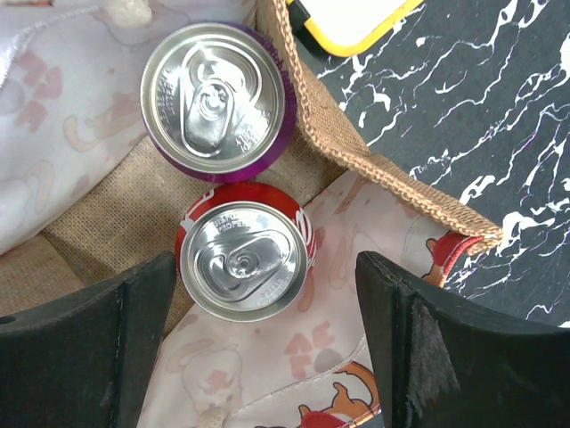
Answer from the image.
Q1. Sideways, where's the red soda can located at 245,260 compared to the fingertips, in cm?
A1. Left by 0.9cm

